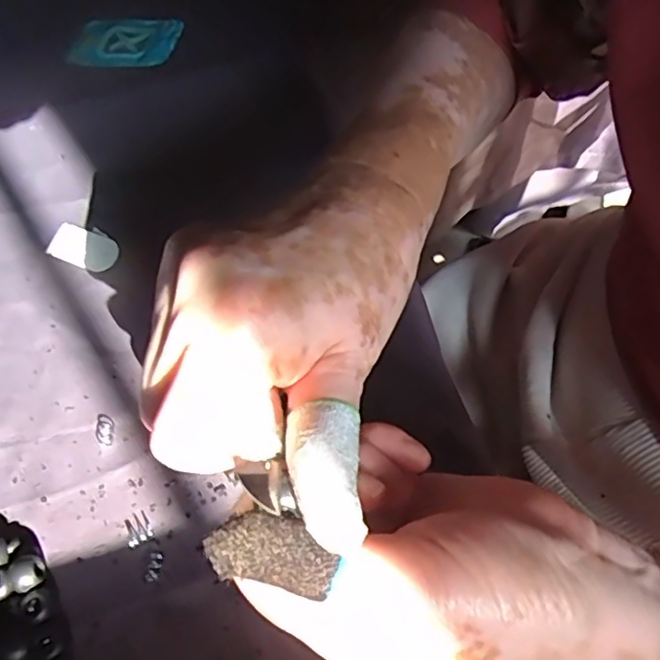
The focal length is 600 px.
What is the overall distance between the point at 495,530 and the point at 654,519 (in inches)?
6.76

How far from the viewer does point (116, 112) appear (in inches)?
17.66

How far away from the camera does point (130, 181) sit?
0.442 m

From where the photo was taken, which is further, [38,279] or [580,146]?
[580,146]

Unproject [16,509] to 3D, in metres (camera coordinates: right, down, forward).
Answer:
(-0.155, 0.088, 0.299)

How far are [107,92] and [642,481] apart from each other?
0.446 metres

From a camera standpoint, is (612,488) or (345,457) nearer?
(345,457)

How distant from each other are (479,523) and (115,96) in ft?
1.388

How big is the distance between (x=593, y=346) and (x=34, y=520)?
1.010 feet

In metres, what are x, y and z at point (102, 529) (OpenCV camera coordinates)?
(-0.110, 0.096, 0.290)

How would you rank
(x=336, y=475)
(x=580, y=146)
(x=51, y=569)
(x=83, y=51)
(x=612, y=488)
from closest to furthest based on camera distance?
(x=336, y=475), (x=51, y=569), (x=612, y=488), (x=83, y=51), (x=580, y=146)

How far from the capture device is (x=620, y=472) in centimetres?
31.0

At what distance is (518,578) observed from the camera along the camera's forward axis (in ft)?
0.525

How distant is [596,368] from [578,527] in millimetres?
166

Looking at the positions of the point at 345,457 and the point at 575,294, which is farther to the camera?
the point at 575,294

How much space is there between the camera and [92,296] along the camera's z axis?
0.359 metres

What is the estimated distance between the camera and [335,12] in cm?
79.8

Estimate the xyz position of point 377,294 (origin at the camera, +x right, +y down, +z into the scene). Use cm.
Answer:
(1.5, -1.1, 18.6)

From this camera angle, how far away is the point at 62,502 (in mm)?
299

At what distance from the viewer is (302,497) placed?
0.514ft

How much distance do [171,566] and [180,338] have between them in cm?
15.1

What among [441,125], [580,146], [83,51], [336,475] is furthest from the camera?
[580,146]

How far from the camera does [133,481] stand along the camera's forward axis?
0.985 ft
